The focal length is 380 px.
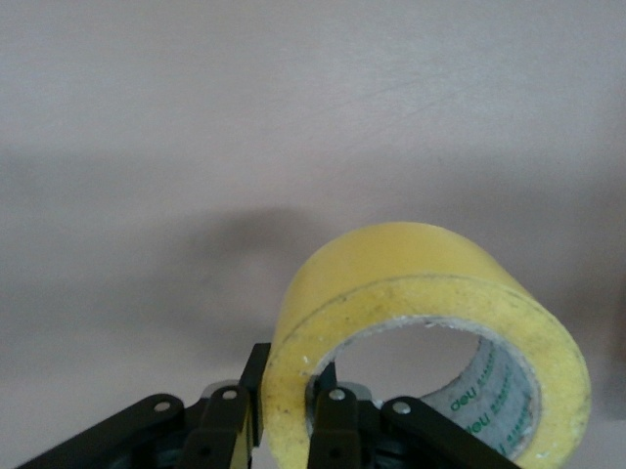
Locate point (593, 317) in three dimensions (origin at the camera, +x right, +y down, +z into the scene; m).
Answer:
(0.259, 0.073, 0.351)

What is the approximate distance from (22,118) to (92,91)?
0.141 feet

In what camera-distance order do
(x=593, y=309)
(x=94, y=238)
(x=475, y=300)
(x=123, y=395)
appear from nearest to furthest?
(x=475, y=300) < (x=94, y=238) < (x=123, y=395) < (x=593, y=309)

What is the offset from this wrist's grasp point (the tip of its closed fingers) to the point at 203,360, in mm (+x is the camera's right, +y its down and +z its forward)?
(-74, 29, 120)

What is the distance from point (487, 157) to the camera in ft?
0.932

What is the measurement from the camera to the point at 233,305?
0.276 metres

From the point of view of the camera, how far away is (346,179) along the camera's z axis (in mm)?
266

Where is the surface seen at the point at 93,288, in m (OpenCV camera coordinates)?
(-0.150, 0.034, 0.254)

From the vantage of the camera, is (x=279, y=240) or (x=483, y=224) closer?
(x=279, y=240)

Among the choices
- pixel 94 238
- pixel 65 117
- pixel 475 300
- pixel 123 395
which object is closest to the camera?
pixel 475 300

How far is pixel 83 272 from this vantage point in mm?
250

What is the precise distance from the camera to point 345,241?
0.482 feet

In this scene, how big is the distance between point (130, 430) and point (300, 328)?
0.053m

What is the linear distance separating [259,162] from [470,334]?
23.0cm

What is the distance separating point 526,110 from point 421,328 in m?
0.188

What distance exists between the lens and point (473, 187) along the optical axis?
289mm

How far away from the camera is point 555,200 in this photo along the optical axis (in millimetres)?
307

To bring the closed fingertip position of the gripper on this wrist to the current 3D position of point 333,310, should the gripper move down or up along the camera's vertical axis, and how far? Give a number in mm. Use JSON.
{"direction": "up", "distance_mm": 40}

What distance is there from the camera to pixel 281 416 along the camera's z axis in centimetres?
12.8

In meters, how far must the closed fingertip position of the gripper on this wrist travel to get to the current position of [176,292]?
0.136

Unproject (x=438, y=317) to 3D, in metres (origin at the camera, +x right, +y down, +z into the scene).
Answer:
(0.037, 0.024, 0.114)

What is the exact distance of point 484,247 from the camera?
30.5cm

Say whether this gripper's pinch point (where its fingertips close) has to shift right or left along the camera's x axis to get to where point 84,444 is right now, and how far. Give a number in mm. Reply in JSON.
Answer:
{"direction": "left", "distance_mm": 47}

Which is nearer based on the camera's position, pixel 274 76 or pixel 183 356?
pixel 274 76

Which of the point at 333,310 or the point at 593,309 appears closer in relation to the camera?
the point at 333,310

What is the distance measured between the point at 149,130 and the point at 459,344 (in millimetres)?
293

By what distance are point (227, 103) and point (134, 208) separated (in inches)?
3.57
